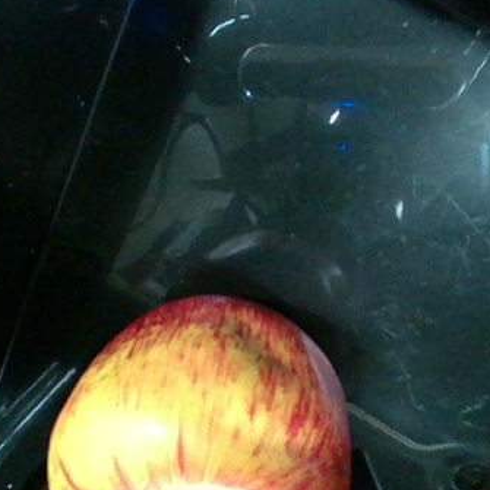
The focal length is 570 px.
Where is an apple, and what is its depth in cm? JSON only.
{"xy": [199, 446], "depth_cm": 10.9}
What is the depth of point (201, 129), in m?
0.155
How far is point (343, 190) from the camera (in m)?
0.153
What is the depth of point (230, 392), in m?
0.114
